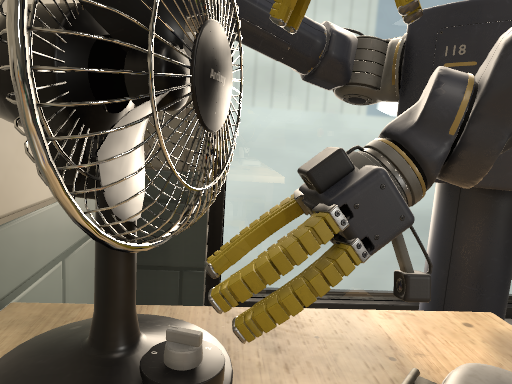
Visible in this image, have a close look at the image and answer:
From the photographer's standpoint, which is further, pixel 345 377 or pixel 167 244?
pixel 167 244

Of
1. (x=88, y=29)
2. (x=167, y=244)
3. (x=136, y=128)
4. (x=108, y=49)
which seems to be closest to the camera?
(x=136, y=128)

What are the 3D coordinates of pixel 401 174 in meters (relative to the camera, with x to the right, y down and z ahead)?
(0.111, -0.013, 0.292)

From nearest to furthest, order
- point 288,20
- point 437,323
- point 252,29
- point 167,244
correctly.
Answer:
point 288,20 → point 437,323 → point 252,29 → point 167,244

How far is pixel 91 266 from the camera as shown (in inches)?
31.65

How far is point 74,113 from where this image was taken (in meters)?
0.28

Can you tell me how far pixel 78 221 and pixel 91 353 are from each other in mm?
155

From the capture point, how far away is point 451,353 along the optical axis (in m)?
0.43

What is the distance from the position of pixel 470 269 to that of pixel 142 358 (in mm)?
604

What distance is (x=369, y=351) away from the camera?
41.9cm

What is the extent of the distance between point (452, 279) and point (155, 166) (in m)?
0.88

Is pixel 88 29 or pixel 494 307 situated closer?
pixel 88 29

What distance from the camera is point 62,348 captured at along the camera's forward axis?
32.9cm

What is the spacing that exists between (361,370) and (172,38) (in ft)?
1.15

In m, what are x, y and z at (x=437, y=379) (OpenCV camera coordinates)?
(0.179, 0.185, 0.377)

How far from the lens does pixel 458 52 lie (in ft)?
2.10

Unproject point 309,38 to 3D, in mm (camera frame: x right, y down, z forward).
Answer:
(97, -277, 690)

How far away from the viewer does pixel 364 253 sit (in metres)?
0.28

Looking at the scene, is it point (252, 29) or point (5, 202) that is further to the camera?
point (252, 29)

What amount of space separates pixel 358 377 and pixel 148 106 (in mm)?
315

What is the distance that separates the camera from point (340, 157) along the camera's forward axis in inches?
11.67

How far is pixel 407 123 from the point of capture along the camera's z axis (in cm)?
30.4

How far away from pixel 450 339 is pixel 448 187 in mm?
334
